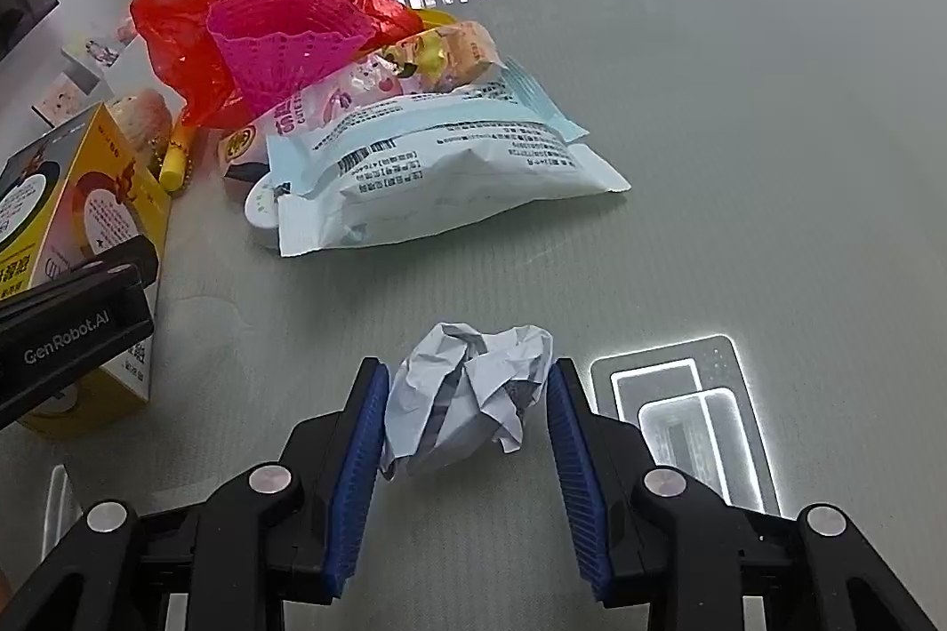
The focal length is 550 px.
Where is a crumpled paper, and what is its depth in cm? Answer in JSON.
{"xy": [469, 399], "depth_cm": 10.9}
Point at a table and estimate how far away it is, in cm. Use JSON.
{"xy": [818, 90], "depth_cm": 19.7}
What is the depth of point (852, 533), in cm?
5.8
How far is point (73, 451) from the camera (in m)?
0.16
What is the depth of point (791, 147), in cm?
18.0
